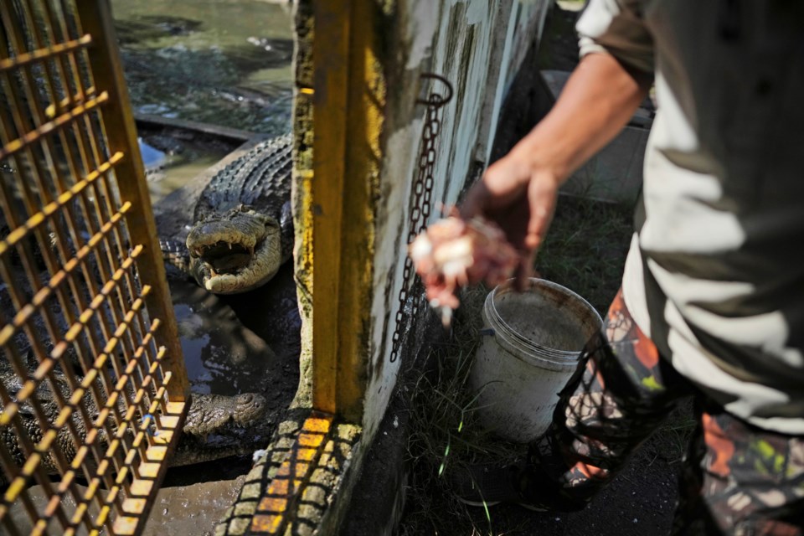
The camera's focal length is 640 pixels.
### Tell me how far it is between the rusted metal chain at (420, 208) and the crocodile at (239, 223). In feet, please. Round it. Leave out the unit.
4

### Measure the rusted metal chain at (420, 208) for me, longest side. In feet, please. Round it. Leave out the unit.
2

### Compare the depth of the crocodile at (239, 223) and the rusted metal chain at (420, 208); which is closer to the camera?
rusted metal chain

